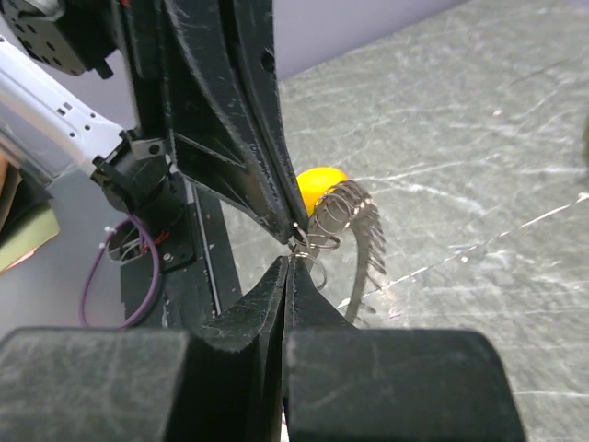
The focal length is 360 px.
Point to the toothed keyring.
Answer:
[362, 226]

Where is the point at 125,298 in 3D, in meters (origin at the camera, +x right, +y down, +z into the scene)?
(-0.239, 0.108, 0.489)

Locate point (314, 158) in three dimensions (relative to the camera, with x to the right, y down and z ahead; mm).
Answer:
(20, -95, 570)

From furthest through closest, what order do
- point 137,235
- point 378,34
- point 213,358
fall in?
point 378,34 > point 137,235 > point 213,358

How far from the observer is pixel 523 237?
0.40m

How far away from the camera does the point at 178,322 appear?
44.6cm

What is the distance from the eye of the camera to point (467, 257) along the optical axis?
1.328 feet

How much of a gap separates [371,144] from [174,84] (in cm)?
42.7

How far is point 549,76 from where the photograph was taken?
545mm

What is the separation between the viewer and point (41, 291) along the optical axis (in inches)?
21.40

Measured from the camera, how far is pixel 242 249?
49.6 centimetres

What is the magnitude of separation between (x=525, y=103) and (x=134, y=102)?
0.55 meters

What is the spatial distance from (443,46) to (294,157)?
14.12 inches

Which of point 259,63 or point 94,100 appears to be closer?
point 259,63

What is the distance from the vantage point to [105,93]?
2.237 ft

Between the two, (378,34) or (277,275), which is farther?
(378,34)

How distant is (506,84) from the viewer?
0.56 m

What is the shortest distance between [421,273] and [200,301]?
0.895 ft
